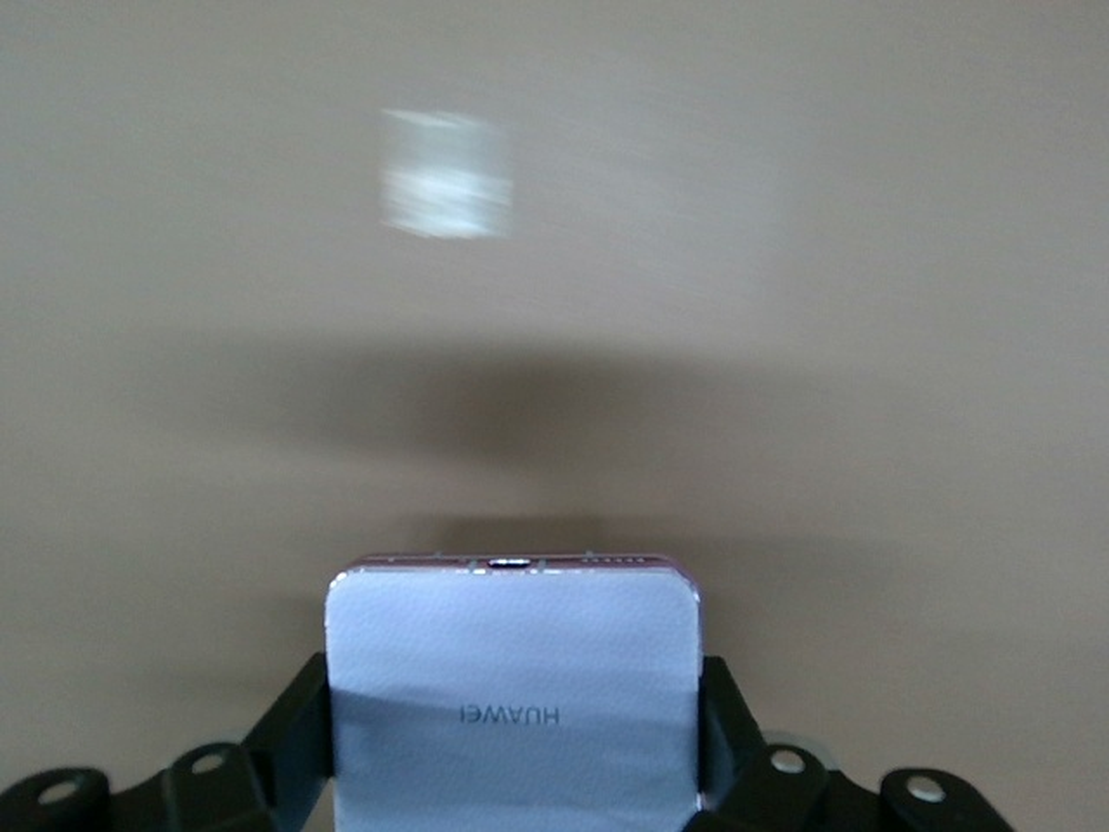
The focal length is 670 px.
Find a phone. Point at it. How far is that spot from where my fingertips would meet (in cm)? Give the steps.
Where the fingertips would meet: pixel (517, 677), depth ≈ 16.4 cm
Phone: pixel (513, 692), depth ≈ 12.9 cm
Forward = object depth - fingertip depth = 12.9 - 16.4 = -3.5 cm
Right of the fingertips ≈ 0.1 cm
Down from the fingertips ≈ -1.1 cm
Distance = sqrt(forward^2 + right^2 + down^2) = sqrt((-3.5)^2 + 0.1^2 + (-1.1)^2) = 3.7 cm
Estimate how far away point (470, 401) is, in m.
0.190
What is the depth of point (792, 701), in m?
0.209
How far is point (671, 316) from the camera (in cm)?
18.6
